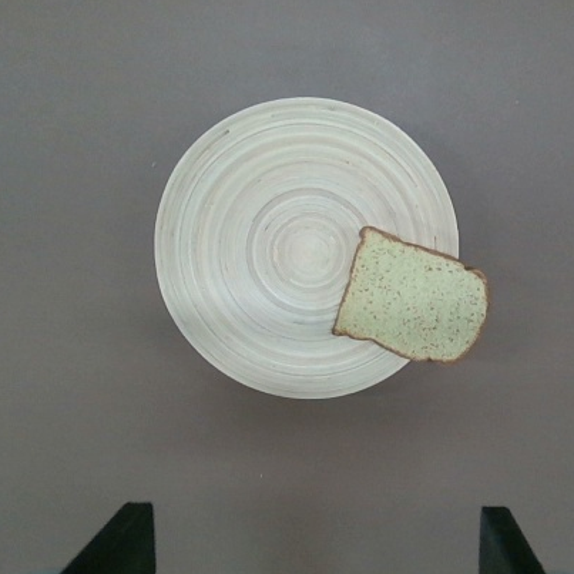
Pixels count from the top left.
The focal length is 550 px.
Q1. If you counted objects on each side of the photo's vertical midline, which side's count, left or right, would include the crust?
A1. right

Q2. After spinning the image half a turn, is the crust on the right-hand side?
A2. no

